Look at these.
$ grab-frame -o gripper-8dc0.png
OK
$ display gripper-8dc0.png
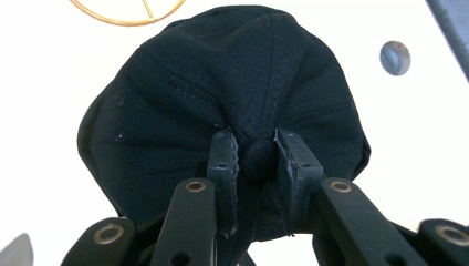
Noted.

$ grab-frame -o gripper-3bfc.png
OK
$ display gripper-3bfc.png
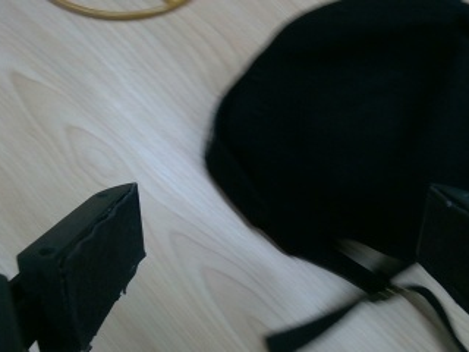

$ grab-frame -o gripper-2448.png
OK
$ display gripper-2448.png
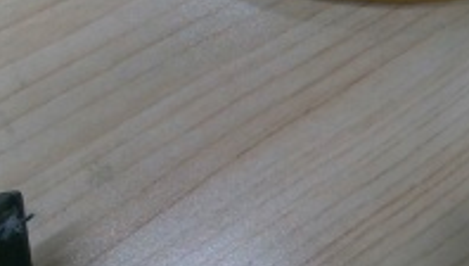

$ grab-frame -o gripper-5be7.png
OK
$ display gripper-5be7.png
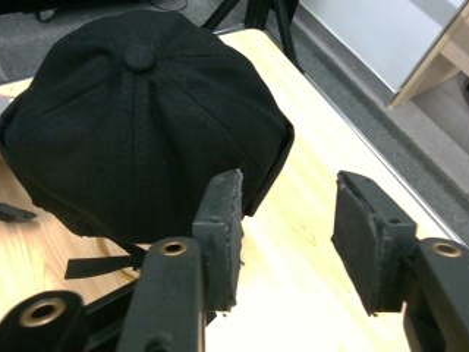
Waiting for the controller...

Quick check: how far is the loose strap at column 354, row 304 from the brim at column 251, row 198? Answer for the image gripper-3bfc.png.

Just about 9.1 cm.

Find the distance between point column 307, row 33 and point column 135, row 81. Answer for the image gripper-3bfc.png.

Around 12.6 cm, point to point.

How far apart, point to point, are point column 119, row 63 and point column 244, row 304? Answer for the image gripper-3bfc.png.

Estimated: 18.5 cm.

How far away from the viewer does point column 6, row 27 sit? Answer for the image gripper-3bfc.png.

The depth is 23.4 cm.

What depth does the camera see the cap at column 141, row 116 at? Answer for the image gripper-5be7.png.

I'd say 17.2 cm.

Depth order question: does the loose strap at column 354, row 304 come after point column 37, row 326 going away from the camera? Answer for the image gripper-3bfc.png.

yes

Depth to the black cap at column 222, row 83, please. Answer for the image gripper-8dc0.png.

Looks like 11.4 cm.

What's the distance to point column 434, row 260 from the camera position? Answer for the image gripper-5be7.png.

The camera is 6.0 cm from point column 434, row 260.

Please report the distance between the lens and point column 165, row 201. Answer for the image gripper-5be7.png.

Its depth is about 18.8 cm.

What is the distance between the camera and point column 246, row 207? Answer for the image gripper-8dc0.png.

11.2 cm, roughly.

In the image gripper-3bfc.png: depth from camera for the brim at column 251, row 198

The brim at column 251, row 198 sits about 18.4 cm away.

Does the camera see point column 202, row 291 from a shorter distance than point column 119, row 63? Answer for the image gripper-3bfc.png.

yes

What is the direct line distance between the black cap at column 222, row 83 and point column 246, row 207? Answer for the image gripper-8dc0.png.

5.9 cm

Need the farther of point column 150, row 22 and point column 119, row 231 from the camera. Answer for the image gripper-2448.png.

Point column 150, row 22 is farther.

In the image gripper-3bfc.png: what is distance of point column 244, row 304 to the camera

Estimated at 18.6 cm.

